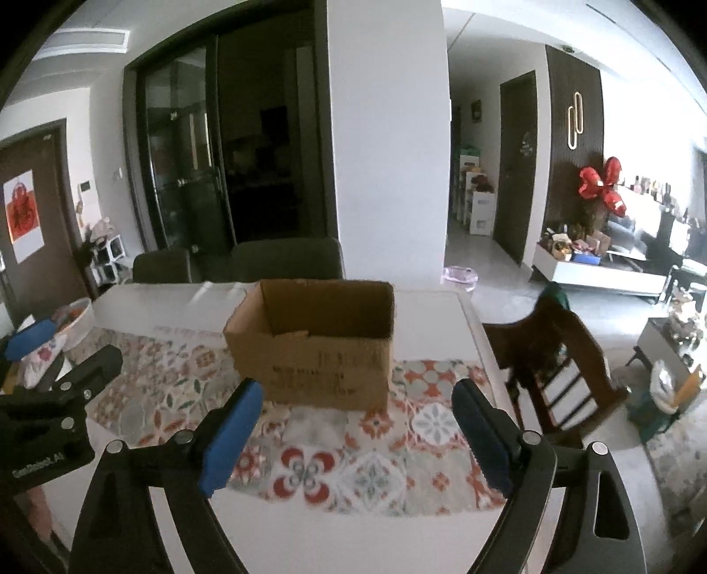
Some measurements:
Ranking pixel [438, 379] and pixel [441, 276] by distance from the camera, which comes out farther? Use a full sentence. Checking pixel [438, 379] against pixel [441, 276], the farther from the camera turns out to be pixel [441, 276].
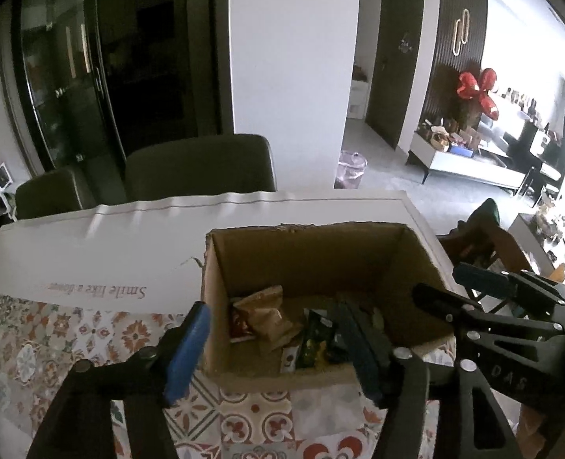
Ranking pixel [251, 417] and pixel [202, 156] by distance from the camera, which comes out farther? Use a full sentence. Checking pixel [251, 417] against pixel [202, 156], the farther from the camera turns out to be pixel [202, 156].
